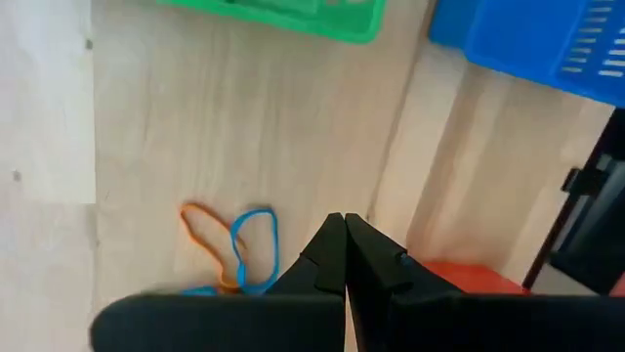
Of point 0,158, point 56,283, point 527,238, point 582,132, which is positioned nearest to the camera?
point 0,158

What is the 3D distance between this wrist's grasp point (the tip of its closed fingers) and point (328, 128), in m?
0.121

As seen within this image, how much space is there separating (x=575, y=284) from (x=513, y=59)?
6.571ft

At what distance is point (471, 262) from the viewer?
12.62 inches

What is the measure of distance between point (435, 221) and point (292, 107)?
168mm

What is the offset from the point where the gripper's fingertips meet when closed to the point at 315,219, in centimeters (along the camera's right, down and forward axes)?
(-1.0, 1.2, 13.4)

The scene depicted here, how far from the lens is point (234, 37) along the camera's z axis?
0.588 ft

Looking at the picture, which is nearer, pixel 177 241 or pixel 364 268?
pixel 364 268

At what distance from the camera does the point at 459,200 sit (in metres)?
0.282

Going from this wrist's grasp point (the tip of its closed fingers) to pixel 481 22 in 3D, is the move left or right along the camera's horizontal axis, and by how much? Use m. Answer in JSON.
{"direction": "right", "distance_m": 0.074}

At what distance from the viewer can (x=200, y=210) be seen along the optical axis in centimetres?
21.0

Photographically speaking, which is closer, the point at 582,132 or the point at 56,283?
the point at 56,283

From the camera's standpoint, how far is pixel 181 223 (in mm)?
213

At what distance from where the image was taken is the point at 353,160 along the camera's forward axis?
23.4 cm

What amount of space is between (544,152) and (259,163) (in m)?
0.262

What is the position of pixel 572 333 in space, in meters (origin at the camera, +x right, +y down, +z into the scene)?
(0.029, 0.017, 0.035)

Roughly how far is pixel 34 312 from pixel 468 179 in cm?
33.8

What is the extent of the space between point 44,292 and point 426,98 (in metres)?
0.292

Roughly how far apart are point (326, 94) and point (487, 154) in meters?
0.157

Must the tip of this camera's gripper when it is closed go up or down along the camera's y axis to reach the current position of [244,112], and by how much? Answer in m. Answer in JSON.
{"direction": "up", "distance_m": 0.060}

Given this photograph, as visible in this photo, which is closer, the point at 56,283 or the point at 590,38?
the point at 56,283

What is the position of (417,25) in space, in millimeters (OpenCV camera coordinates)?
(68, -101, 208)

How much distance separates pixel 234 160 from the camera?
207mm

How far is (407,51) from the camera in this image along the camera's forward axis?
0.213 meters

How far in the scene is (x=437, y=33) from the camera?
0.660 ft

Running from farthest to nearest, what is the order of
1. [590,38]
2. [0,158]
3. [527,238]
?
[527,238] > [590,38] > [0,158]

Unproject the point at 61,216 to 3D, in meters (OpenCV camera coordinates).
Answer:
(-0.153, 0.023, 0.189)
